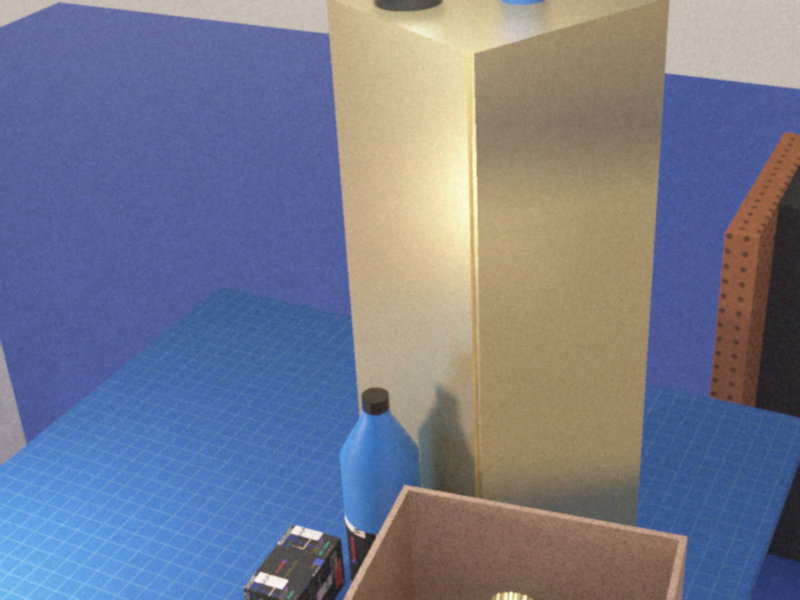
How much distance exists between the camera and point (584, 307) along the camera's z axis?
50.95 inches

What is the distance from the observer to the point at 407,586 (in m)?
1.351

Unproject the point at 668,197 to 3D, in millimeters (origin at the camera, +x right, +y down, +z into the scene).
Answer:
(977, -373, 4446)

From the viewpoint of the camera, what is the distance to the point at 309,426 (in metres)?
1.793

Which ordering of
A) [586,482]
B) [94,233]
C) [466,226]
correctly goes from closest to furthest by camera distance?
[466,226] → [586,482] → [94,233]

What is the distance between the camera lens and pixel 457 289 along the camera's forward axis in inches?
47.91

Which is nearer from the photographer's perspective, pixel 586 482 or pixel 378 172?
pixel 378 172

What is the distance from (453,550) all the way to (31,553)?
0.595 metres

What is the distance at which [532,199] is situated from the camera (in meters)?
1.185

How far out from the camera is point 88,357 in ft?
12.118

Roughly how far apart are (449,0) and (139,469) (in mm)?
850

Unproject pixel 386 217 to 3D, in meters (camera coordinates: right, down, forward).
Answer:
(-0.014, -0.087, 1.289)

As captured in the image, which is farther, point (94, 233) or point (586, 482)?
point (94, 233)

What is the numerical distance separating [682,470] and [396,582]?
531mm

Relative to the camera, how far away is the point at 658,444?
1.716 meters

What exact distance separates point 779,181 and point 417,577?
1.436 m

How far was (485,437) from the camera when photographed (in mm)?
1285

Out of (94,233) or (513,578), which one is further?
(94,233)

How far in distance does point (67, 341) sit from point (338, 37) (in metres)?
2.736

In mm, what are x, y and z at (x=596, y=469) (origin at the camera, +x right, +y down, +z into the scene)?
(229, 197, 1422)

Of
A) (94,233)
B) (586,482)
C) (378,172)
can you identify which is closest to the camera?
(378,172)

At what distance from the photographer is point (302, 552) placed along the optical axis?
1.448 meters

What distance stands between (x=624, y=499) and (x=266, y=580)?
0.440m
